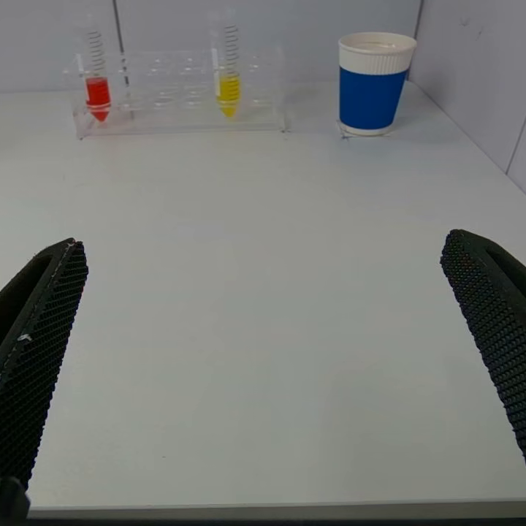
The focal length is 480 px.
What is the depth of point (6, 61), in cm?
65.7
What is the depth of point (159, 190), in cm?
43.9
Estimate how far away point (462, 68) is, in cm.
51.9
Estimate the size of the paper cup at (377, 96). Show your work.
Real size ~ 10.9 cm
Endpoints: (377, 32), (377, 134)
Apparent size = 134 - 32 = 102 px
